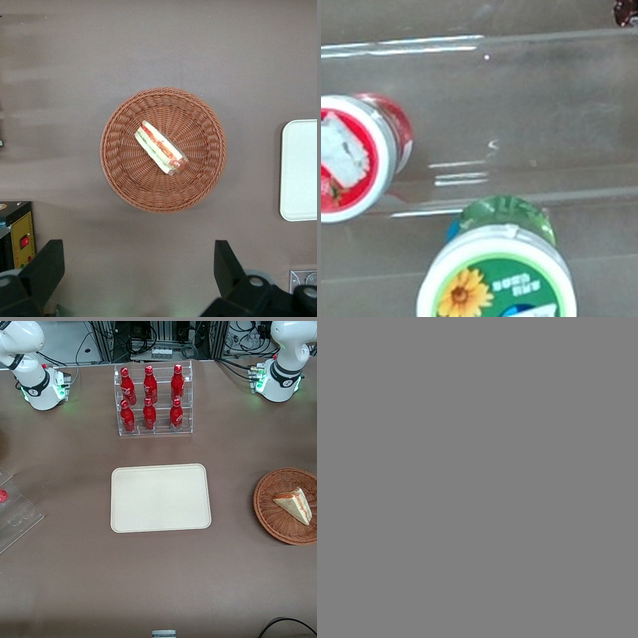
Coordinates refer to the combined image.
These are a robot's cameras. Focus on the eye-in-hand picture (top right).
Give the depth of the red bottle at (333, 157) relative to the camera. roughly 0.276 meters
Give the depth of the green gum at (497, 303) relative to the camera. roughly 0.217 meters
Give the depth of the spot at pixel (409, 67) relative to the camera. roughly 0.440 meters
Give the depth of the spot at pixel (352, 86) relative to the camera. roughly 0.439 meters
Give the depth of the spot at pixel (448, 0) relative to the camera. roughly 0.434 meters
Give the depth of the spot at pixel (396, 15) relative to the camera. roughly 0.437 meters
